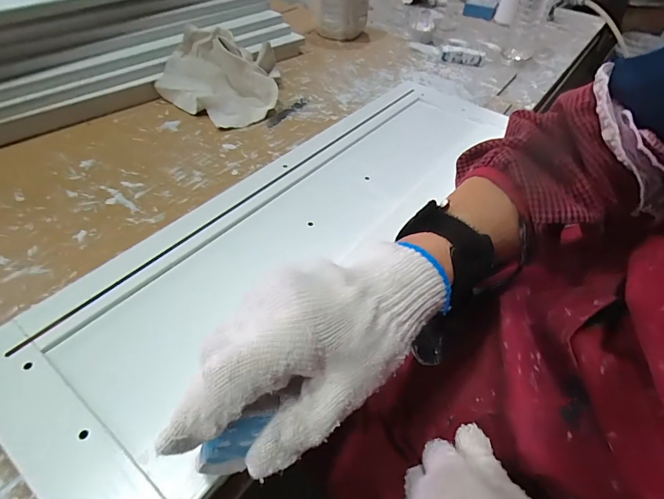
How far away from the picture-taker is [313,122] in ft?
1.609

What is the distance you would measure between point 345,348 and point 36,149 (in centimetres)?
42.6

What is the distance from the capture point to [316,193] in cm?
37.5

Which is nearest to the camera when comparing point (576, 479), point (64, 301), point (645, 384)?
point (645, 384)

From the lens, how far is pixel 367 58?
659mm

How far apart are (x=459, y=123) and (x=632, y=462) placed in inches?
16.74

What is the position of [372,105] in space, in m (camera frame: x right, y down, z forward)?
(0.055, -0.196, 0.507)

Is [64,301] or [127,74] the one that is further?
[127,74]

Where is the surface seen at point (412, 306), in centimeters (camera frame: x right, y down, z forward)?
(4.1, 2.9, 19.0)

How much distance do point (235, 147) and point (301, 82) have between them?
203 millimetres

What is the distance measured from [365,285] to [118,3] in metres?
0.537

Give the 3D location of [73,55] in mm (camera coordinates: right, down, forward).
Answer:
(-305, -228, 439)

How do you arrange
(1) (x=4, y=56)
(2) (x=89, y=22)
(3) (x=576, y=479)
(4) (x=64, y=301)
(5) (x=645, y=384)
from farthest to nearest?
(2) (x=89, y=22)
(1) (x=4, y=56)
(4) (x=64, y=301)
(3) (x=576, y=479)
(5) (x=645, y=384)

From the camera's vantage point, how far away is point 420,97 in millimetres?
536

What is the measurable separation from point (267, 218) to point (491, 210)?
19.1 centimetres

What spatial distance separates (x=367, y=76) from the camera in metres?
0.600

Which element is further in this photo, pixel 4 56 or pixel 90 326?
pixel 4 56

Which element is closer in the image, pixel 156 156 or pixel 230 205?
pixel 230 205

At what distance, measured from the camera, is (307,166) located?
398 mm

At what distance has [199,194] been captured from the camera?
372 millimetres

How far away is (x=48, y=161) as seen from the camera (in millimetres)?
388

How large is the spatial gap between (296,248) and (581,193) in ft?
0.695

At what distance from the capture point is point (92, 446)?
206 mm
